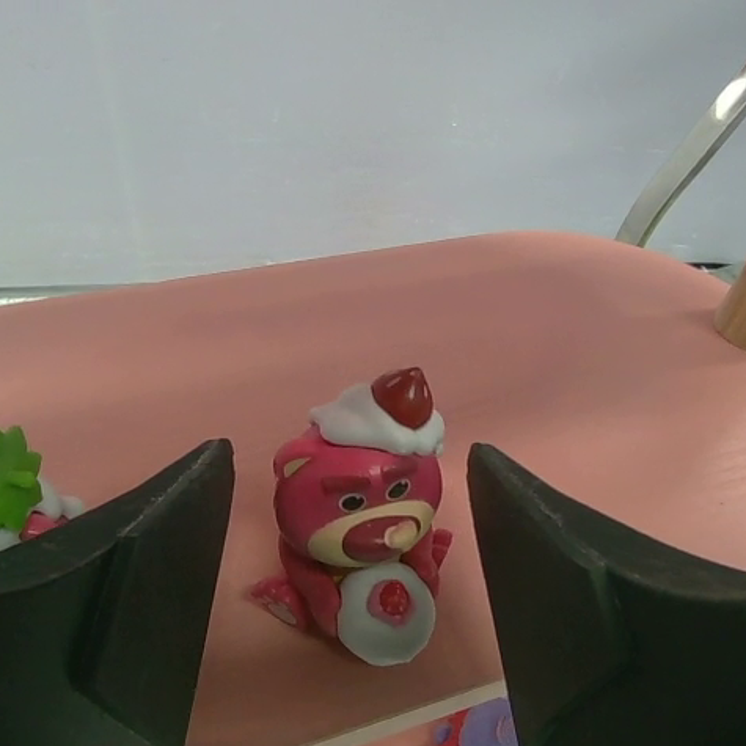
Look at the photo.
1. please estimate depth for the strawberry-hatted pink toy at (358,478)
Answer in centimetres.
12.1 centimetres.
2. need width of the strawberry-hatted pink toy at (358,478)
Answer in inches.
1.3 inches.
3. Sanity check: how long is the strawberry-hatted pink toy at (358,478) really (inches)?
2.3 inches.
